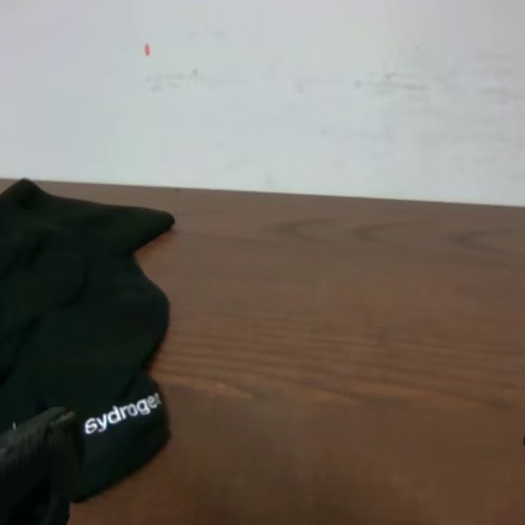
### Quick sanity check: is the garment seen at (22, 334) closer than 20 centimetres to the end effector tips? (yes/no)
no

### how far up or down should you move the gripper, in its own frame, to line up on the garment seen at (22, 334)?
down by 11.9 centimetres

